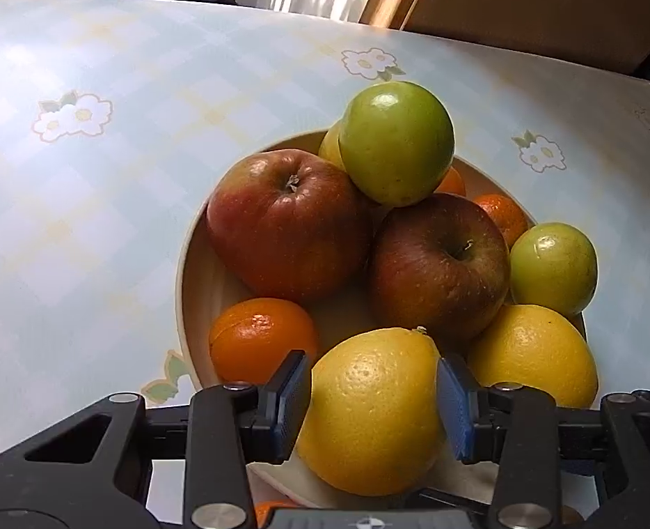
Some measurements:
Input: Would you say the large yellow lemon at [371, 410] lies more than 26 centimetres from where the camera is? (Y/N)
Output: N
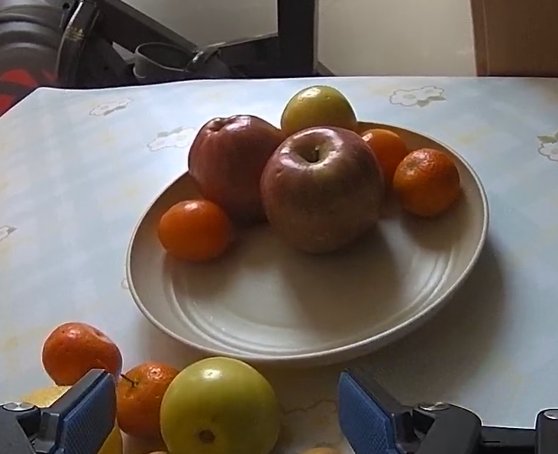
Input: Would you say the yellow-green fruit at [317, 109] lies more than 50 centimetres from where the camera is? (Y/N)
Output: N
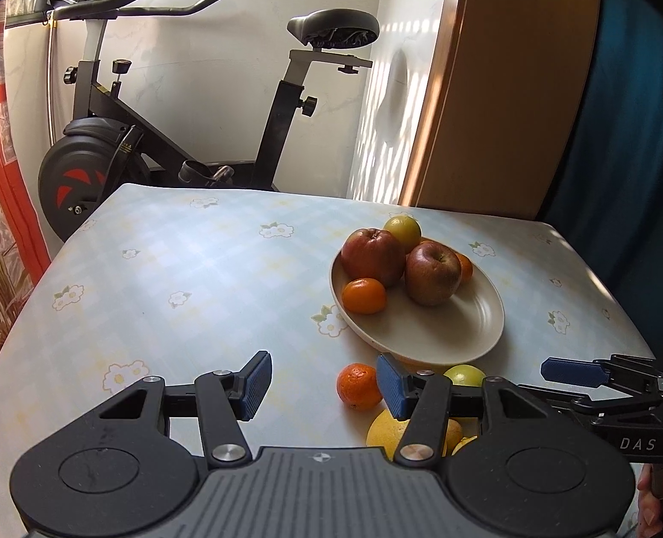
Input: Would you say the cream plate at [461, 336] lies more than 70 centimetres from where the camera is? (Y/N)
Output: N
